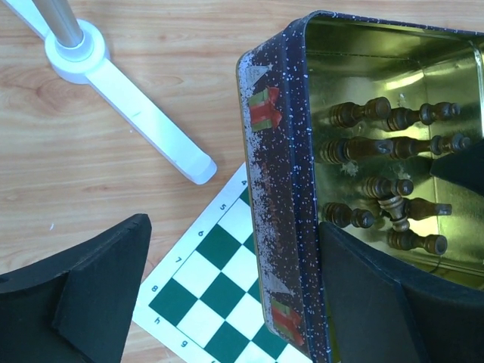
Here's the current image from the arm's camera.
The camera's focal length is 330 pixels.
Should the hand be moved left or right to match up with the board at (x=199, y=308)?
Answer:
left
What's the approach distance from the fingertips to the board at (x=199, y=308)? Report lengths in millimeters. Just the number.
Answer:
40
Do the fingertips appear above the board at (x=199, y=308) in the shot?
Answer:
yes
